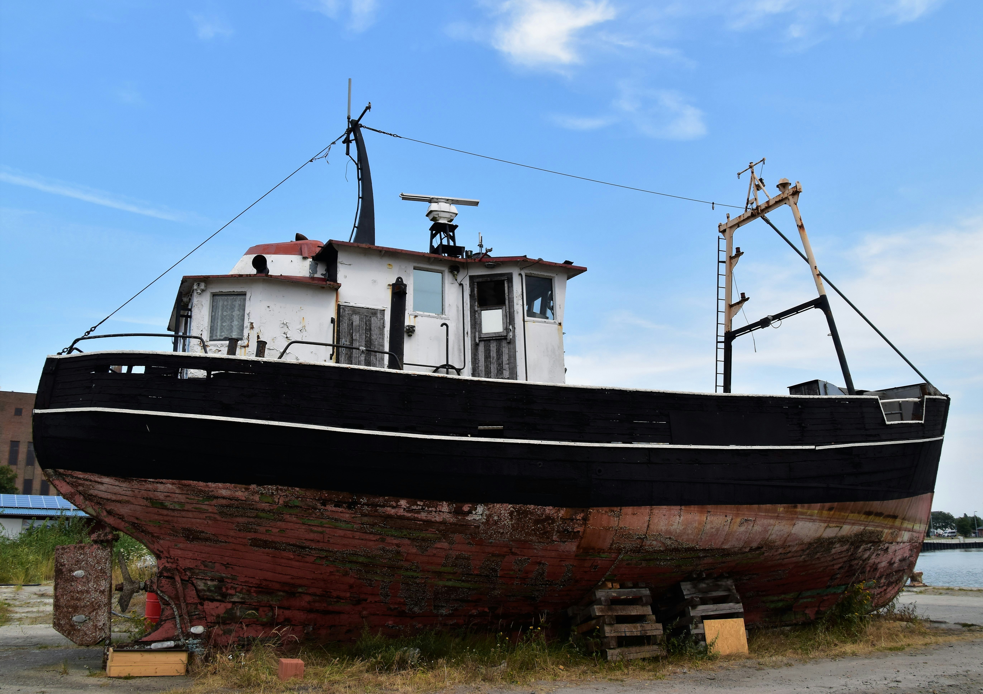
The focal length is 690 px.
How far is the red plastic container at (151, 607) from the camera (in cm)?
768.0
